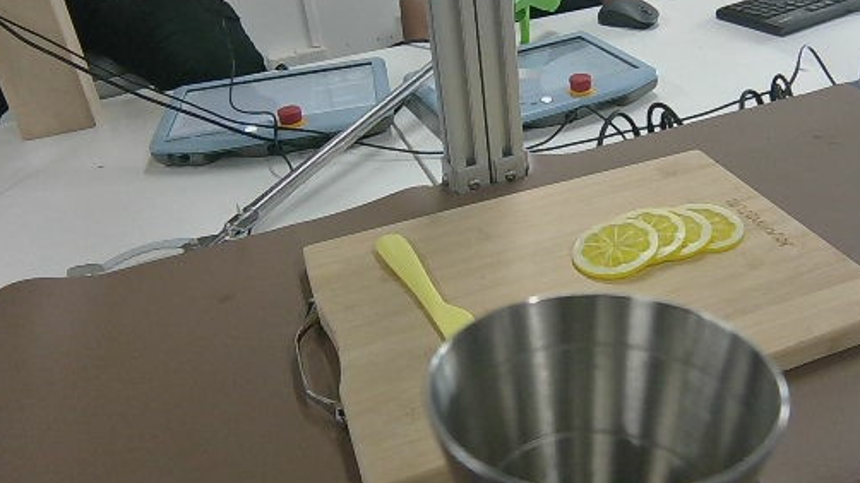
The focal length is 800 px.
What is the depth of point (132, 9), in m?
1.350
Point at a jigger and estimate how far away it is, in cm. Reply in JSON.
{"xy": [607, 423], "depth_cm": 16.6}
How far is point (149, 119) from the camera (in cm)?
111.4
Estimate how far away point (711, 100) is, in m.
1.046
